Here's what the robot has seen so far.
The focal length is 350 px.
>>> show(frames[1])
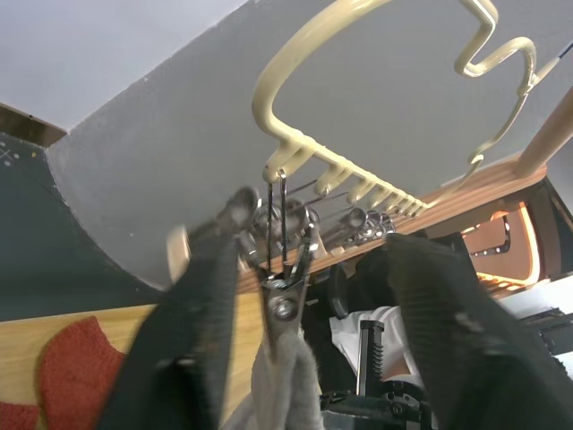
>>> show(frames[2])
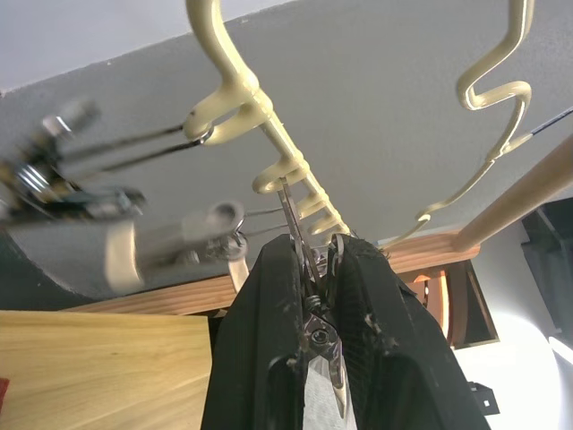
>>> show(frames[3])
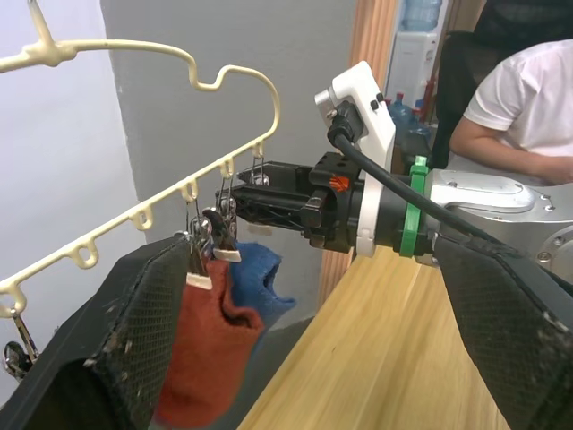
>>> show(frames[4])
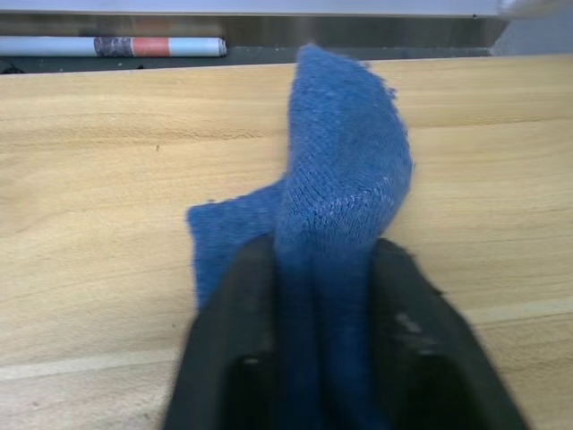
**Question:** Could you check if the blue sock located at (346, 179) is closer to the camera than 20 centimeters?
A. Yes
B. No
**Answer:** A. Yes

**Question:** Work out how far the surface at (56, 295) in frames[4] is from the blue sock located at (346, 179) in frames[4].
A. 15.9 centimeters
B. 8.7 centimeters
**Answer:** B. 8.7 centimeters

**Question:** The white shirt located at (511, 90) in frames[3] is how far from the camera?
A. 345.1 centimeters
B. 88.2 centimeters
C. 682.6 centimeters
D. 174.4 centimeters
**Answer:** B. 88.2 centimeters

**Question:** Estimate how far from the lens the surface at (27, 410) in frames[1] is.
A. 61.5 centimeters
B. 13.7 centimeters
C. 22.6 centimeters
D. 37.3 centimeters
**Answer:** C. 22.6 centimeters

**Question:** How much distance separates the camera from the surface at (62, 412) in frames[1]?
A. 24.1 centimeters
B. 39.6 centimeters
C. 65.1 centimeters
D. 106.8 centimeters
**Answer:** A. 24.1 centimeters

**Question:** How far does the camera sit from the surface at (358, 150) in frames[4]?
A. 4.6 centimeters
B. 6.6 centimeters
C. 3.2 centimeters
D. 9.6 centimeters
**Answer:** D. 9.6 centimeters

